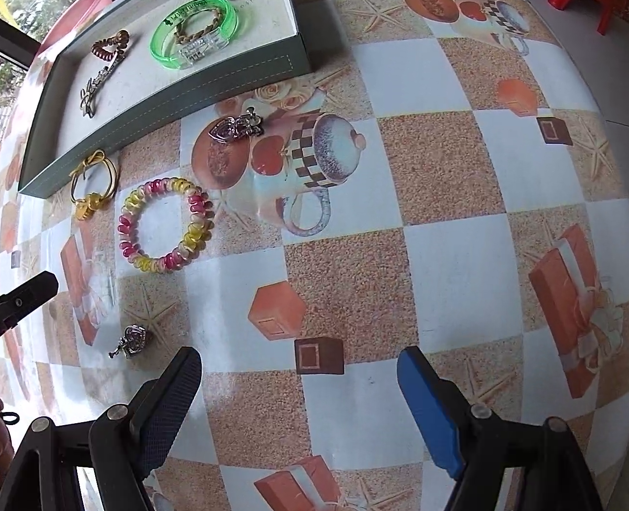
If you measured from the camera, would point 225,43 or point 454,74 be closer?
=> point 454,74
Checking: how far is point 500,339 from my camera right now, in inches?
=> 5.2 inches
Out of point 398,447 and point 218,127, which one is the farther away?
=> point 218,127
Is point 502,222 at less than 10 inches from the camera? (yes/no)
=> yes
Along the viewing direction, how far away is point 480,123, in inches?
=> 5.7 inches
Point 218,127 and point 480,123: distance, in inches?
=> 6.3 inches
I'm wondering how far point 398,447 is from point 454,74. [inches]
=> 8.9 inches
